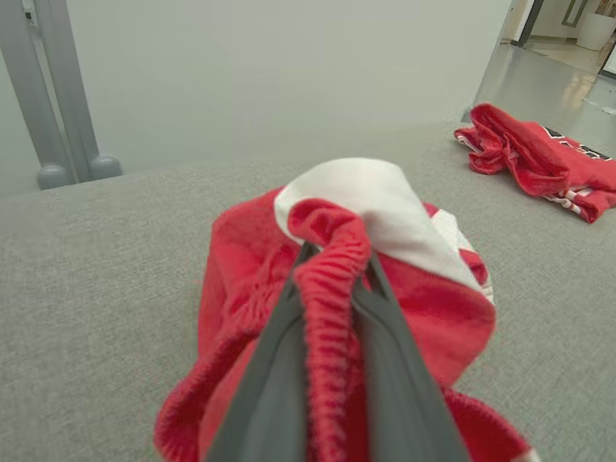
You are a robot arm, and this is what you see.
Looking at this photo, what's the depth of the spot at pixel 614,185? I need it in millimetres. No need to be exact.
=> 382
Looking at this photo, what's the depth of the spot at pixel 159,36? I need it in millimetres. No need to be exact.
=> 513
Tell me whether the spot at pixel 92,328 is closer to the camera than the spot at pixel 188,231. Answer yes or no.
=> yes
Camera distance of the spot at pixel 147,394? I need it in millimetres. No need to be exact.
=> 162
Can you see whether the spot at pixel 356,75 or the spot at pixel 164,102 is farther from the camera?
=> spot at pixel 356,75
